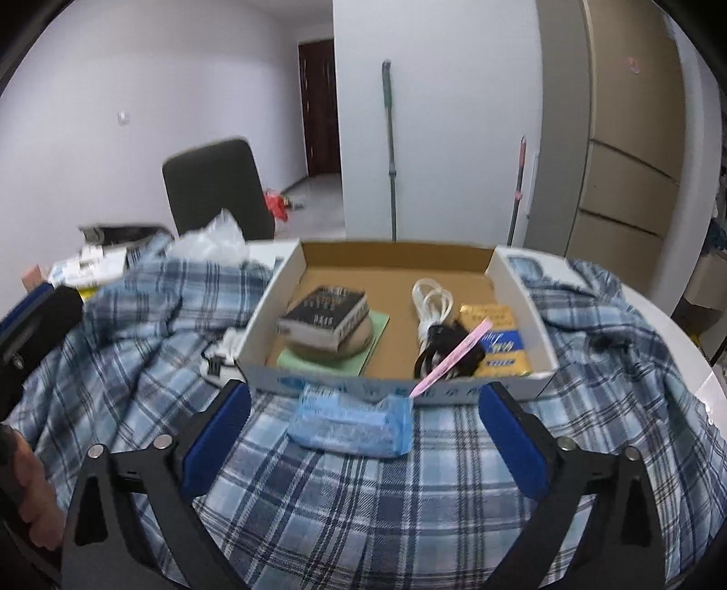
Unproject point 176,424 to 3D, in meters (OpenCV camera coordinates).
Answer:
(-0.152, 0.099, 0.176)

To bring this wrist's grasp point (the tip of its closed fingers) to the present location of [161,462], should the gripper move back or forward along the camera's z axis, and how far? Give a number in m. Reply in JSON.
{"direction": "back", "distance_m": 0.079}

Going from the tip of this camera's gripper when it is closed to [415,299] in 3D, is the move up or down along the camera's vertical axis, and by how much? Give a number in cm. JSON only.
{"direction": "up", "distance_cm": 4.0}

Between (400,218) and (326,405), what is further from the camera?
(400,218)

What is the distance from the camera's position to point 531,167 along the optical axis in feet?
3.377

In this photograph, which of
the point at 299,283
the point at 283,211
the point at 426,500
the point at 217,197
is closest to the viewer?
the point at 426,500

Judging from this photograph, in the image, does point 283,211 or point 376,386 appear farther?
point 283,211

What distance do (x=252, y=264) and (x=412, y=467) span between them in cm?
29.4

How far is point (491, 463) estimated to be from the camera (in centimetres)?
15.5

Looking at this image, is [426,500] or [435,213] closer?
[426,500]

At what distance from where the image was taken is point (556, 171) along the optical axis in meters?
0.825

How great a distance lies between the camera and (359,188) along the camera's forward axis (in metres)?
1.285

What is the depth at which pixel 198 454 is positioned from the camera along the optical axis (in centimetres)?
6.0

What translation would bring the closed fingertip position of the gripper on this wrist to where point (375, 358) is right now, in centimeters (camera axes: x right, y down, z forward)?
(1.0, 1.1, 10.6)

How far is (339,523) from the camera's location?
12.8 centimetres

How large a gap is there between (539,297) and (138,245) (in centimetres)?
62.1

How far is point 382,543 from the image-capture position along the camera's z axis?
0.119 m

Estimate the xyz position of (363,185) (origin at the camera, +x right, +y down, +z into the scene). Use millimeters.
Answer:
(5, -570, 1276)

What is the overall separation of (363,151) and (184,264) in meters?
1.127

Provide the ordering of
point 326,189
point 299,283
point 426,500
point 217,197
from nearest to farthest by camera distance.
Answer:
1. point 426,500
2. point 299,283
3. point 217,197
4. point 326,189

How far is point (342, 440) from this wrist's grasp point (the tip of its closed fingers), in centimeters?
5.5

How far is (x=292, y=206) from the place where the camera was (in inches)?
108.76

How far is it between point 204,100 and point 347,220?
1.703 meters

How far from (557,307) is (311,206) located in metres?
2.872

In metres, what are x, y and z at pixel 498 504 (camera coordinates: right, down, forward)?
(0.088, 0.131, 0.130)

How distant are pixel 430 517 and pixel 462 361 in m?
0.110

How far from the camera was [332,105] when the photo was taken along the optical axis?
3108mm
